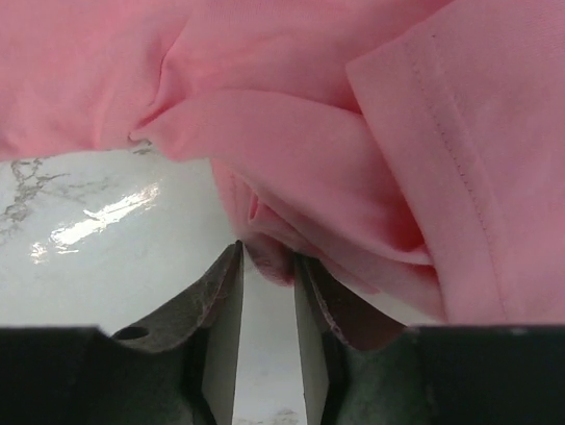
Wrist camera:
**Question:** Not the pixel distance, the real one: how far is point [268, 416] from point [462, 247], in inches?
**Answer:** approx 5.1 in

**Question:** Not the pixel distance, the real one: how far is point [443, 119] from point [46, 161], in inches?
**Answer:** approx 4.9 in

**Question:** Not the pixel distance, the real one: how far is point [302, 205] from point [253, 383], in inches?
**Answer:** approx 4.4 in

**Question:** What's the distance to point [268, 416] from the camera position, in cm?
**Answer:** The depth is 19.1 cm.

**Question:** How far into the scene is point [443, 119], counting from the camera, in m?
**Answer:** 0.104 m from the camera.

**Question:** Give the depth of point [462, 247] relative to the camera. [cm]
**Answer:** Somewhere near 11.0 cm.

